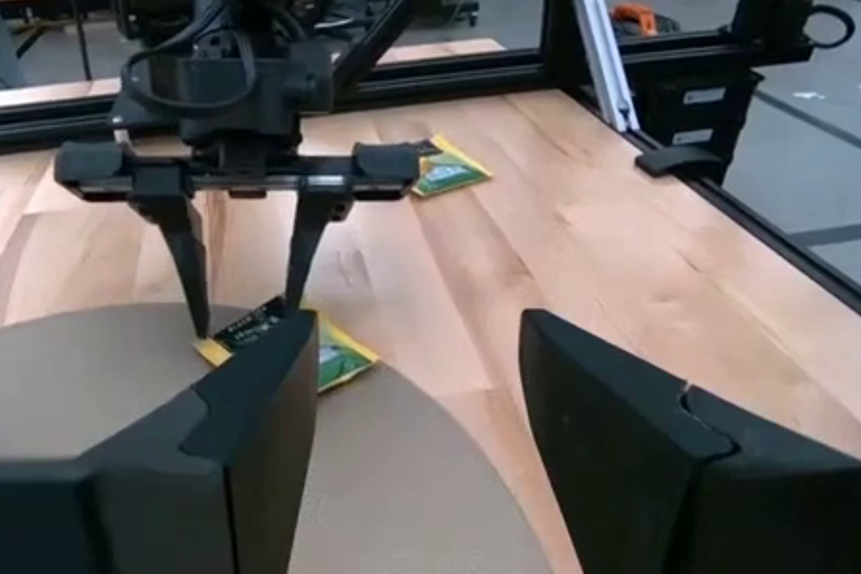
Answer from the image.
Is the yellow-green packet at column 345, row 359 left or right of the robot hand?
Left

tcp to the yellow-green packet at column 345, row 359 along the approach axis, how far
169 millimeters

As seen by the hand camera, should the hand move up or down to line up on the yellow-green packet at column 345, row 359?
Down

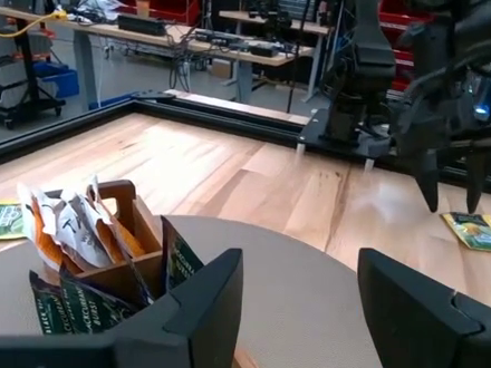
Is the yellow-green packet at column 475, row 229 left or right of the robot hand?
Right

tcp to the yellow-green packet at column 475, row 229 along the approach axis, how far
290 millimeters

